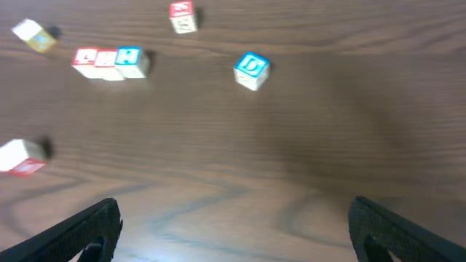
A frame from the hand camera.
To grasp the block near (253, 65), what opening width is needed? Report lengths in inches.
1.7 in
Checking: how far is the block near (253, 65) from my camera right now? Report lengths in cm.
28.2 cm
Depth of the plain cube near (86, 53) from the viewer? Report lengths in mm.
313 mm
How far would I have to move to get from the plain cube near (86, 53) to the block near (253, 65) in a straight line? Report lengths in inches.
8.8 in
